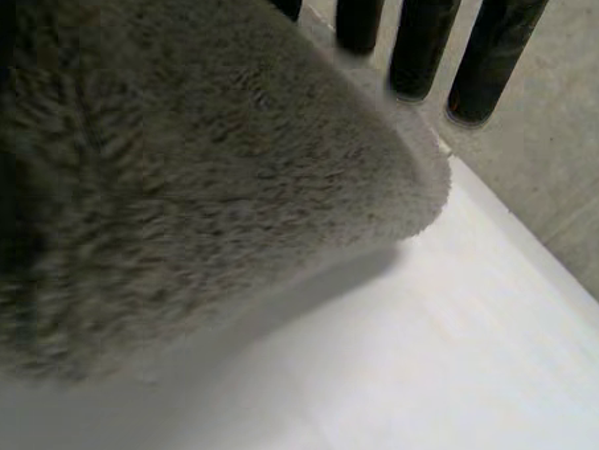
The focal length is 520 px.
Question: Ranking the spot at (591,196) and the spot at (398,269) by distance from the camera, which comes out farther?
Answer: the spot at (591,196)

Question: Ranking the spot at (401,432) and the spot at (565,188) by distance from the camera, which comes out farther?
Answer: the spot at (565,188)

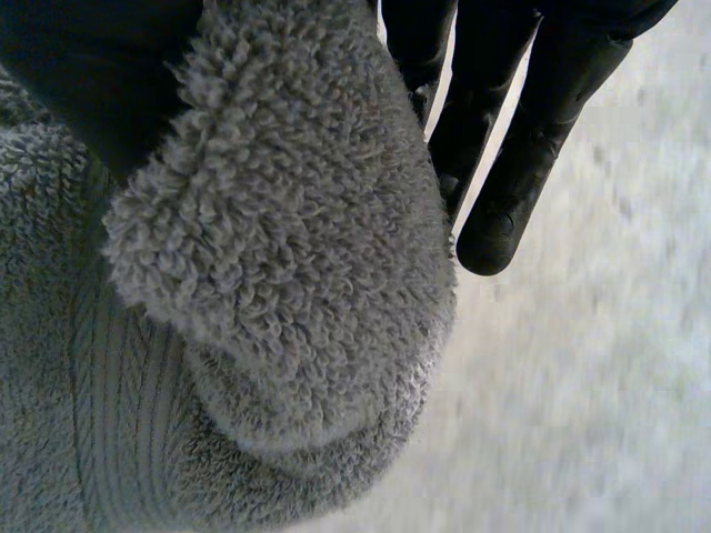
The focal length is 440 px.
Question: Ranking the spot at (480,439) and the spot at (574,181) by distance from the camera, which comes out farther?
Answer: the spot at (574,181)

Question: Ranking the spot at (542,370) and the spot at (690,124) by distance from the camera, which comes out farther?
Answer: the spot at (690,124)

